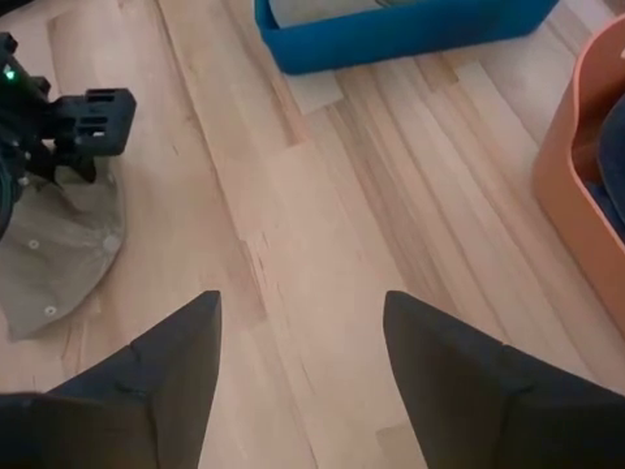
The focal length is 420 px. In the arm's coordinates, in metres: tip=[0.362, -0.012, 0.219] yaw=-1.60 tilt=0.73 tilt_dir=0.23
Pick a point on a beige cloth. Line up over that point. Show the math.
Beige cloth: at (46, 266)
Where the gripper would land: (350, 358)
Gap right in the image ≈ -0.256 m
Gap up in the image ≈ 0.079 m
Image right, in the arm's axes = (cos(yaw), sin(yaw)) = (cos(-1.60), sin(-1.60)) = (-0.029, -1.000)
Image up, in the arm's axes = (-sin(yaw), cos(yaw)) = (1.000, -0.029)
Move = gap right × image right + gap up × image up = -0.256 × (-0.029, -1.000) + 0.079 × (1.000, -0.029) = (0.086, 0.254) m
New position = tip + move = (0.362, -0.012) + (0.086, 0.254) = (0.448, 0.242) m
Length of the move = √(0.086² + 0.254²) = 0.268 m
Lined up already (within 0.02 m)? 0.268 ≥ 0.02, so no
